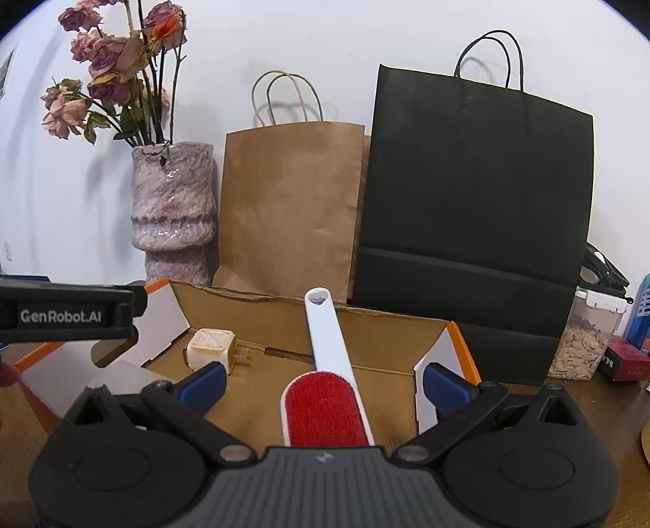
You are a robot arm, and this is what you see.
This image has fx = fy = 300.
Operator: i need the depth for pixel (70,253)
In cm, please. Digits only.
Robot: 61.6
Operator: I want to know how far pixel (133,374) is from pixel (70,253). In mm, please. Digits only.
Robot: 716
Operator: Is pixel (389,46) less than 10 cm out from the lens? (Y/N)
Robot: N
